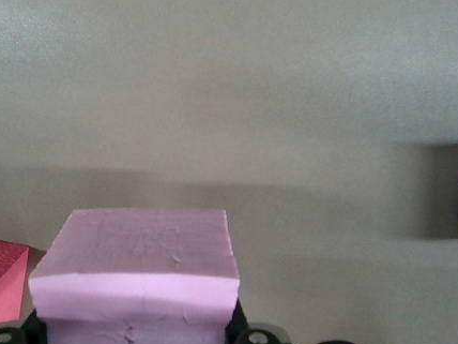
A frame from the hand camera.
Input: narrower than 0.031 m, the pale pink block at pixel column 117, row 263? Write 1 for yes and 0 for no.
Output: 0
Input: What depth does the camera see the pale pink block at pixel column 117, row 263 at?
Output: It's about 0.127 m away.
